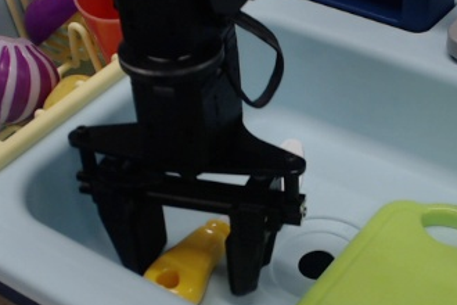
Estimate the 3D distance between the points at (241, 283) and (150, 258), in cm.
5.1
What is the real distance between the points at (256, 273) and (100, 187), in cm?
7.5
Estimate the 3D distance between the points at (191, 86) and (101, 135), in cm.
6.2
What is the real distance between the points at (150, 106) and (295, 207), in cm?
7.0
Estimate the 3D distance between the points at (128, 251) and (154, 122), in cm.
7.1
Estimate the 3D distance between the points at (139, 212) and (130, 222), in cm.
1.3
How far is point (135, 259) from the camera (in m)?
0.38
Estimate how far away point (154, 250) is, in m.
0.39
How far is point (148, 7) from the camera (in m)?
0.30
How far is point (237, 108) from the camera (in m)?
0.36
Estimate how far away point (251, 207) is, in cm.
33.8
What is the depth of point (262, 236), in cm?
34.6
